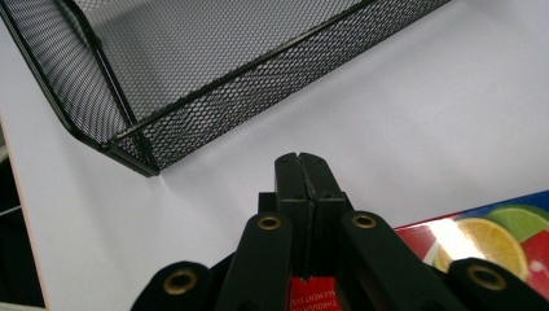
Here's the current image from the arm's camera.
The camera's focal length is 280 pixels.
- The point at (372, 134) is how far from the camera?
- 186 mm
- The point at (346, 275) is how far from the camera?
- 71 mm
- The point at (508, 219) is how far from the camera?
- 109 mm
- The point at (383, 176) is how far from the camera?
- 176 mm
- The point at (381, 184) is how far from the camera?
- 174 mm
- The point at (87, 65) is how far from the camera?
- 180 mm
